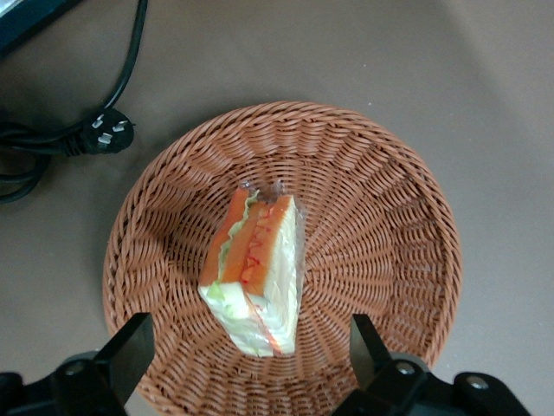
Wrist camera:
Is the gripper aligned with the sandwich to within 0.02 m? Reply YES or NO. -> YES
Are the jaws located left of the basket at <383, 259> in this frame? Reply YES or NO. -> YES
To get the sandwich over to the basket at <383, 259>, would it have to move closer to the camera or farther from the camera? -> farther
